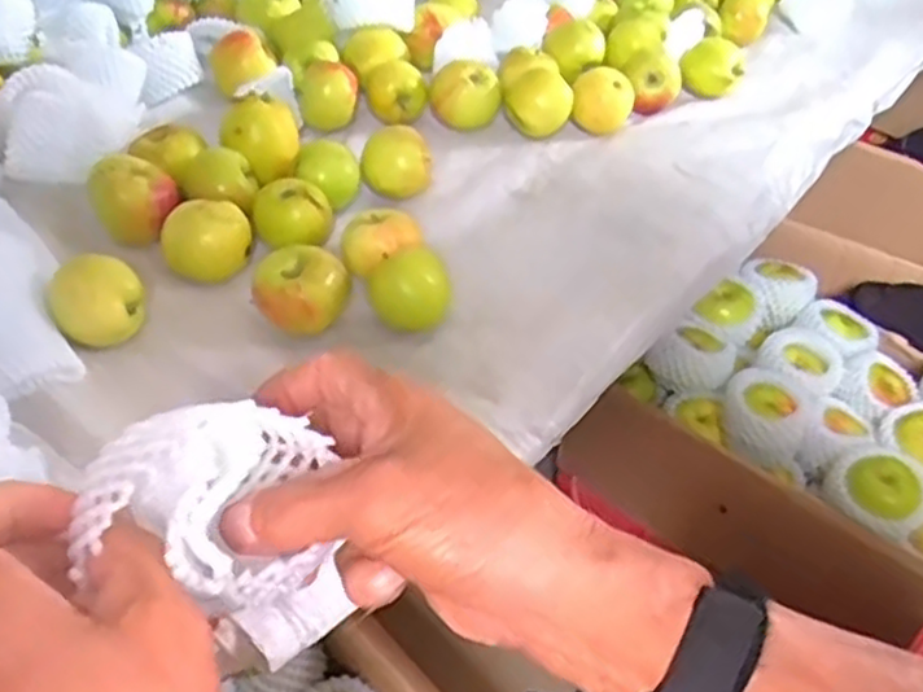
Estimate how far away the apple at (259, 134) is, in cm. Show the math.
Opposite edges: (260, 96), (260, 184)
True size ≈ 7.6 cm
Apparent size = 184 - 96 = 88 px
Focal length ≈ 880 px
Depth = focal length × true size / apparent size = 880 × 7.6 / 88 = 76.0 cm
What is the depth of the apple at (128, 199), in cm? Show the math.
Opposite edges: (133, 155), (134, 246)
True size ≈ 7.2 cm
Apparent size = √((134 - 133)² + (246 - 155)²) = 91 px
Depth = focal length × true size / apparent size = 880 × 7.2 / 91 = 69.6 cm
